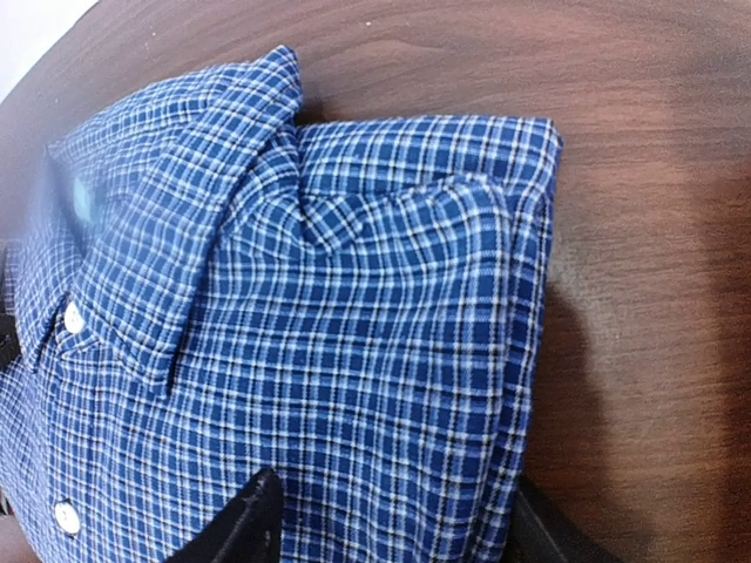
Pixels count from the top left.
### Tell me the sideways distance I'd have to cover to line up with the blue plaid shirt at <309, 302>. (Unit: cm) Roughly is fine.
2cm left

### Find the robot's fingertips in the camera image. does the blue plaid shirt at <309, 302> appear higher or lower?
higher

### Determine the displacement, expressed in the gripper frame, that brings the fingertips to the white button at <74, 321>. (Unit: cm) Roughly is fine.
11cm left, 3cm up, 3cm forward

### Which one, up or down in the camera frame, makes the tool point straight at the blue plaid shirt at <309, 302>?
up

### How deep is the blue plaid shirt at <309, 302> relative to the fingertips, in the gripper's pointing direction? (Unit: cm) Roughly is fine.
3cm

